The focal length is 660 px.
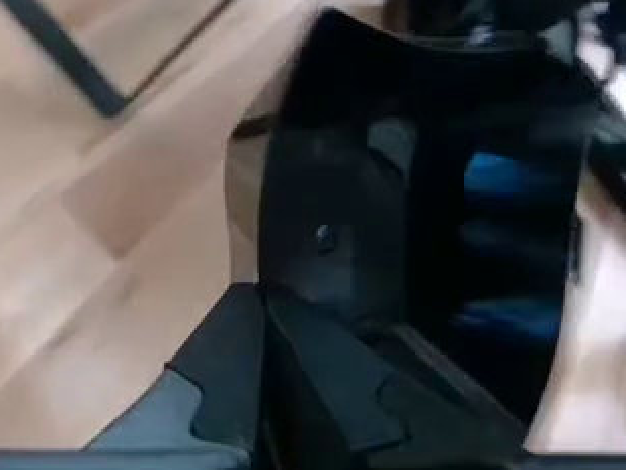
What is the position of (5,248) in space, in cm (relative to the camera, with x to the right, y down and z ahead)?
(-12.0, 0.5, 24.2)

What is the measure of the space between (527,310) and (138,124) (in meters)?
0.21

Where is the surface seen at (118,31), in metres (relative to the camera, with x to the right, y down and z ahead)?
(-0.095, -0.100, 0.307)

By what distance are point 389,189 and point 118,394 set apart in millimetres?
173

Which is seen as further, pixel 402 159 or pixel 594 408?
pixel 594 408

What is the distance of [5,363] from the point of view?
0.23 meters

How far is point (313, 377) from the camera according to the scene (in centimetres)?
7.5

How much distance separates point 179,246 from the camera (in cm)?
29.6

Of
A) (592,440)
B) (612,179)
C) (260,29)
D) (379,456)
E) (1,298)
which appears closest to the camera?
(379,456)

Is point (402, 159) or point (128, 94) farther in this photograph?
point (128, 94)

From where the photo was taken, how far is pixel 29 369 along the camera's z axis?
0.773 feet

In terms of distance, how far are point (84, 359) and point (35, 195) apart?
0.07 m

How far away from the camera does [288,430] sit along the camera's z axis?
8.5 cm

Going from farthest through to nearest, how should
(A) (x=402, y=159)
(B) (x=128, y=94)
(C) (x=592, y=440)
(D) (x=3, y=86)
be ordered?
(C) (x=592, y=440)
(B) (x=128, y=94)
(D) (x=3, y=86)
(A) (x=402, y=159)

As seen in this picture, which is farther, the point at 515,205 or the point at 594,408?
the point at 594,408

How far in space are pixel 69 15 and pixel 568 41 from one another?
423 mm

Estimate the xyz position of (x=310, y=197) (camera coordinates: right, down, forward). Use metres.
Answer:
(-0.001, -0.007, 0.119)

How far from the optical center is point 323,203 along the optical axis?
12.1cm

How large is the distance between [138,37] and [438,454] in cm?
29.5

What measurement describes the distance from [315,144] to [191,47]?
24.0 centimetres

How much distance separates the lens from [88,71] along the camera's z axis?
0.942 ft

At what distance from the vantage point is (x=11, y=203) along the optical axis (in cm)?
24.8

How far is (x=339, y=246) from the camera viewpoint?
0.12m
